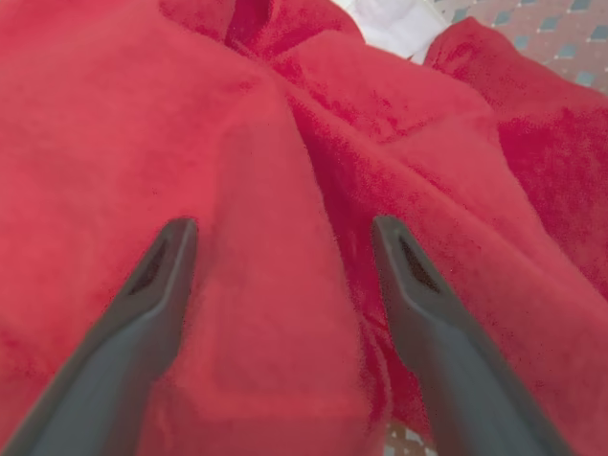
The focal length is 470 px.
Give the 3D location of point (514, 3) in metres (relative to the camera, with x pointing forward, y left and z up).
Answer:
(0.174, -0.081, 0.087)

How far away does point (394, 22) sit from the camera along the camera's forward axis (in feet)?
0.699

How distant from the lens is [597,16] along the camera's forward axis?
15.2 centimetres

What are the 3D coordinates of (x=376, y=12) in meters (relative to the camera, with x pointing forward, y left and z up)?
(0.213, -0.034, 0.101)

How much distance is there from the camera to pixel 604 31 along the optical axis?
0.152 meters

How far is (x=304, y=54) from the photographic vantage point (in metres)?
0.153

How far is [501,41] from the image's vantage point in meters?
0.186

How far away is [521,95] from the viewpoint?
0.169 m

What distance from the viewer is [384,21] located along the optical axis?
0.700 ft

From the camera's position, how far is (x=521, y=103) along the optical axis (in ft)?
0.542

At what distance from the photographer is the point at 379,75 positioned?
14.5 cm
